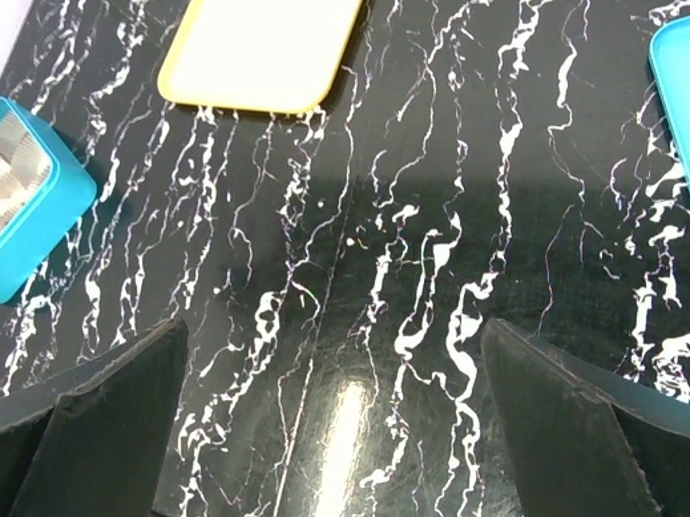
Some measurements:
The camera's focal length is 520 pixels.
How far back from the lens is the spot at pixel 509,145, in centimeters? 42.3 cm.
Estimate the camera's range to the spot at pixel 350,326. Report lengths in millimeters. 425 mm.
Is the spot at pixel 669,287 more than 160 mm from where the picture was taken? Yes.
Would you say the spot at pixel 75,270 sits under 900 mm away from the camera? Yes.
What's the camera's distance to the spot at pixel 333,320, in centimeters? 43.2 cm.
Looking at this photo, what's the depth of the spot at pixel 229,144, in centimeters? 53.4 cm.
